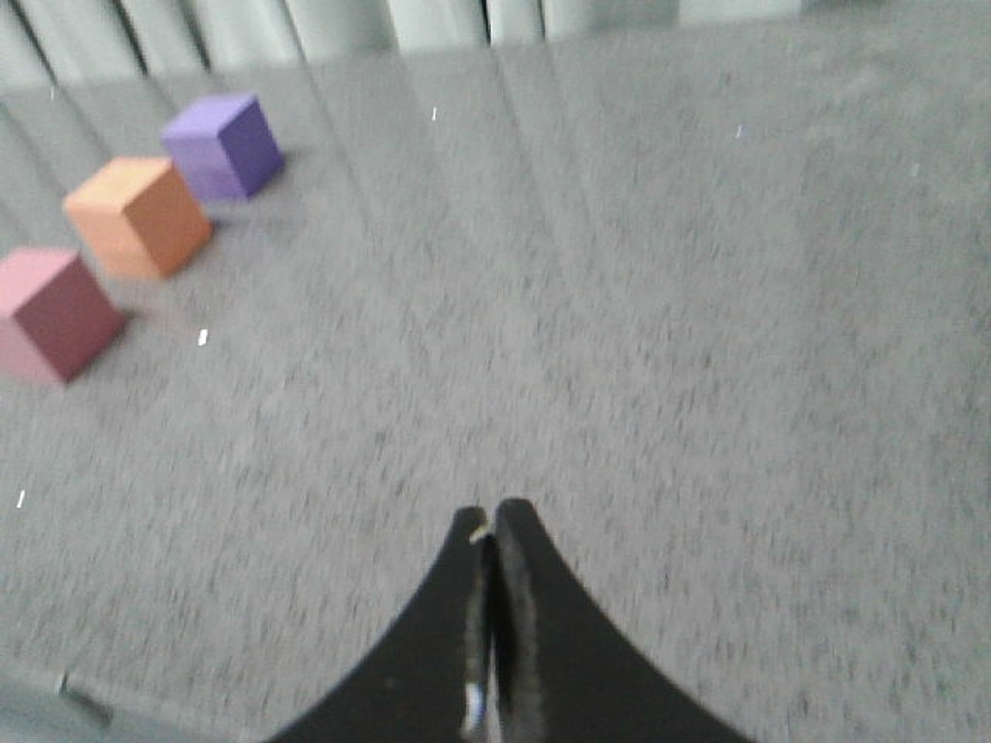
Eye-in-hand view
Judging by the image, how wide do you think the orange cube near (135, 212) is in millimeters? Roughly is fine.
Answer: 80 mm.
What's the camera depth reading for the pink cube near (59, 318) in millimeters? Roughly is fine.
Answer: 474 mm.
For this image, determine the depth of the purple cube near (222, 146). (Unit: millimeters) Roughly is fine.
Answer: 591 mm.
